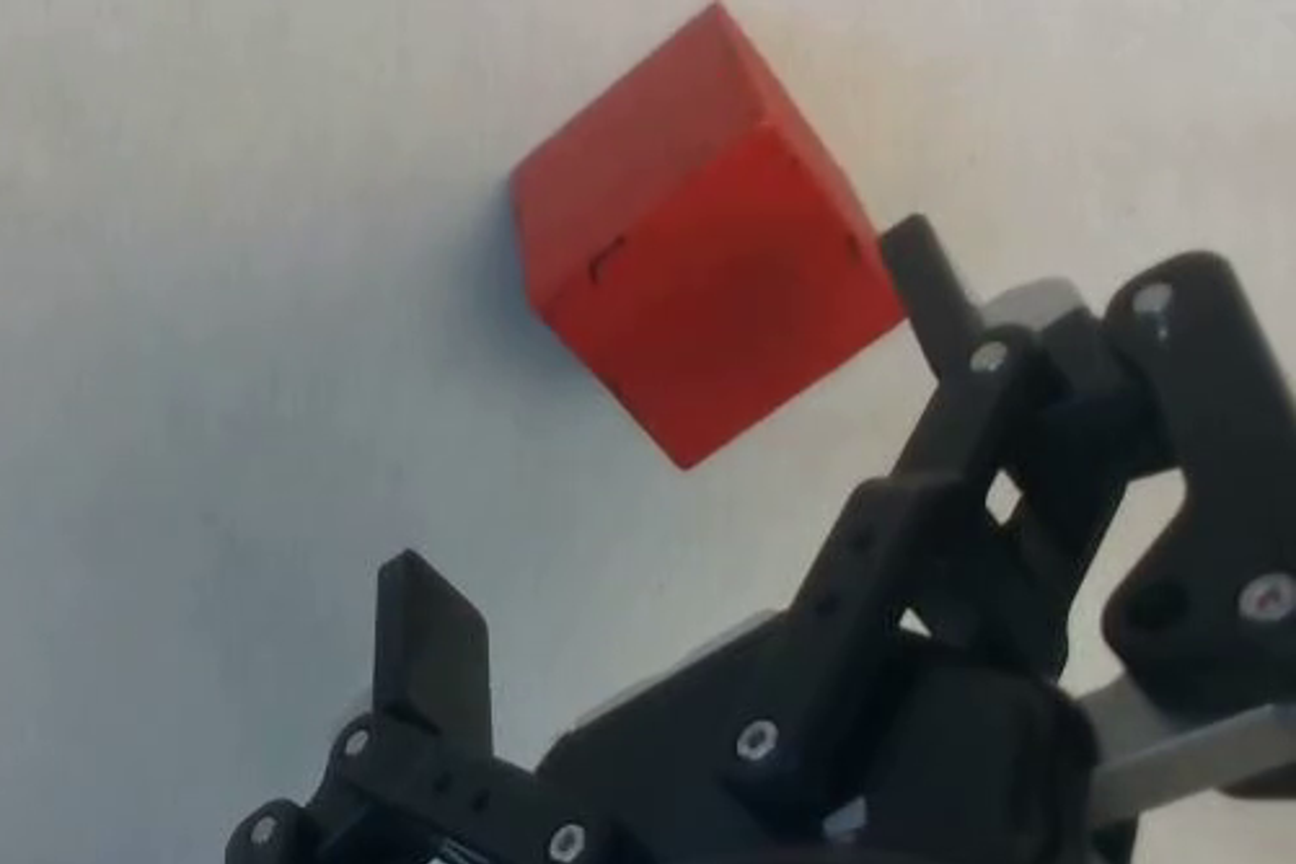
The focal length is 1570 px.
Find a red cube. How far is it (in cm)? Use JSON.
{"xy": [699, 231], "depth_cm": 26.2}
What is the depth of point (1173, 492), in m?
0.37
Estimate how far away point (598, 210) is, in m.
0.27
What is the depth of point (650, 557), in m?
0.37
